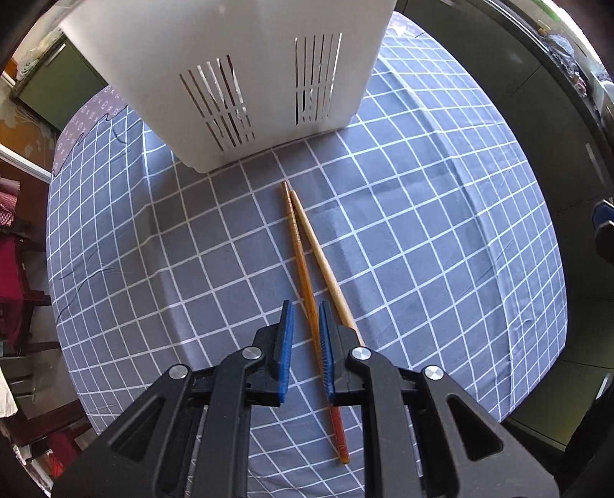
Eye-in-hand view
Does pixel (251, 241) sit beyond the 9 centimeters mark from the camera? yep
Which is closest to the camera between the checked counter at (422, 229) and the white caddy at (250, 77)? The closer one is the white caddy.
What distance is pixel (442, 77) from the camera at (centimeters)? Around 18.7 centimeters.
